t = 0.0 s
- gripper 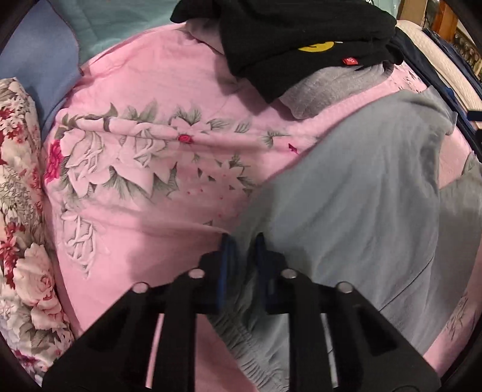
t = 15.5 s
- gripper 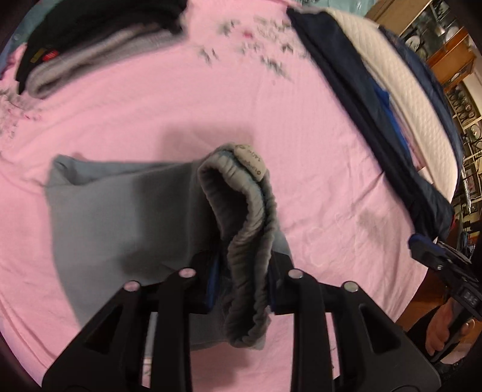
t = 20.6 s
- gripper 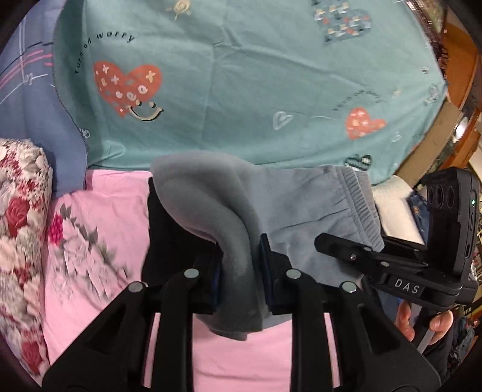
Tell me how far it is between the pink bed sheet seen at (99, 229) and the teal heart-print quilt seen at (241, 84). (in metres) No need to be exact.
about 0.40 m
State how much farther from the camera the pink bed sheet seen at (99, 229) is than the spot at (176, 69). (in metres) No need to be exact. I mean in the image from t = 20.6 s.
about 0.04 m
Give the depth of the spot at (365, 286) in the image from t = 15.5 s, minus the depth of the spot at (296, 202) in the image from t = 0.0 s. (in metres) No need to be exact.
0.05 m
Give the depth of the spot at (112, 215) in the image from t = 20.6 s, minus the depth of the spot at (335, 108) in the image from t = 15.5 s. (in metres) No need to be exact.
0.05 m
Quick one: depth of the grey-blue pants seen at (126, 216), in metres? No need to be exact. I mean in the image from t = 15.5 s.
about 0.12 m
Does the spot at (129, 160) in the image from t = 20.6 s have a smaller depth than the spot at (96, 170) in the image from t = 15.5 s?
no
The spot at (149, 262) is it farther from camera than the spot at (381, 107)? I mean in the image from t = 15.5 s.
no
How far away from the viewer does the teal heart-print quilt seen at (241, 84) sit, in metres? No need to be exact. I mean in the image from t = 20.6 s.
about 0.31 m
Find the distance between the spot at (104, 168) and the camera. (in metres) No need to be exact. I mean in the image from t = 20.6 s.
about 0.37 m
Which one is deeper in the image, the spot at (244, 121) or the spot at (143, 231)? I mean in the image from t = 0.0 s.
the spot at (244, 121)
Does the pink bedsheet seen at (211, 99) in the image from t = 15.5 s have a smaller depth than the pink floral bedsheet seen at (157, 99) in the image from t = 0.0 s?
no
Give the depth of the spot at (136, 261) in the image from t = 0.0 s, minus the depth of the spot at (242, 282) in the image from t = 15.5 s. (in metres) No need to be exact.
0.04 m
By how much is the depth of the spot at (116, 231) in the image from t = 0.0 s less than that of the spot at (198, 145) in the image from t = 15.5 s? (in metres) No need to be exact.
0.05 m
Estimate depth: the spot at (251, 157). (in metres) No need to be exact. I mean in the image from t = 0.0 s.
about 0.15 m
